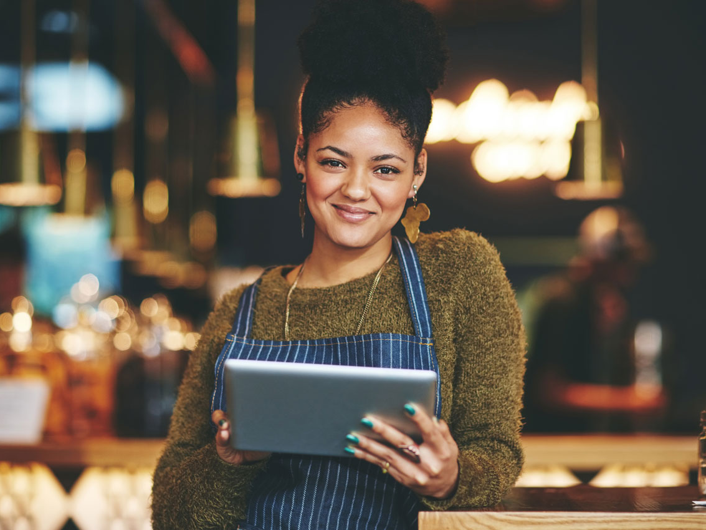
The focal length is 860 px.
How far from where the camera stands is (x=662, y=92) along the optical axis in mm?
6339

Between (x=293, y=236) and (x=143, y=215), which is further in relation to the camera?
(x=293, y=236)

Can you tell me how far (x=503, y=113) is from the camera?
20.2 feet

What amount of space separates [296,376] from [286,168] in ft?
18.2

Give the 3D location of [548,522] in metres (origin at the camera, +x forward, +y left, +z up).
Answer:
(1.21, -0.28, -0.36)

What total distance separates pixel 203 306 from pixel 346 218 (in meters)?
5.84

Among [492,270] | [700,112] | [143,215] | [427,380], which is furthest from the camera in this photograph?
[700,112]

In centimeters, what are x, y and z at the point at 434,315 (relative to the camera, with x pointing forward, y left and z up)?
(147, -14, -9)

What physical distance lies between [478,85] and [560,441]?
396 centimetres

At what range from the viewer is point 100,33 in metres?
7.44

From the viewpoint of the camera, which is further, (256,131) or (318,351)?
(256,131)

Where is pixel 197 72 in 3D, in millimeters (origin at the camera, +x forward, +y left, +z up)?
(6758, 1229, 1516)

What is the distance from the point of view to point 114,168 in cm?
770

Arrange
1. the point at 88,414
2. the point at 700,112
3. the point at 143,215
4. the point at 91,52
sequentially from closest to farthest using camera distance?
the point at 88,414 < the point at 143,215 < the point at 700,112 < the point at 91,52

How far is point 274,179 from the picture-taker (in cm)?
453

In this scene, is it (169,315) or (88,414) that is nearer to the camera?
(88,414)

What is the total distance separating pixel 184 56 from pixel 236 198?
1234mm

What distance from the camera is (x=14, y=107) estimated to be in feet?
25.0

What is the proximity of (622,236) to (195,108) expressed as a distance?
386 cm

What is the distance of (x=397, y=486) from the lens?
57.3 inches

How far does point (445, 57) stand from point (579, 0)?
17.7ft

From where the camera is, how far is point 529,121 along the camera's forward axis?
240 inches

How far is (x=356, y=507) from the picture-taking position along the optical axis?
4.73 feet
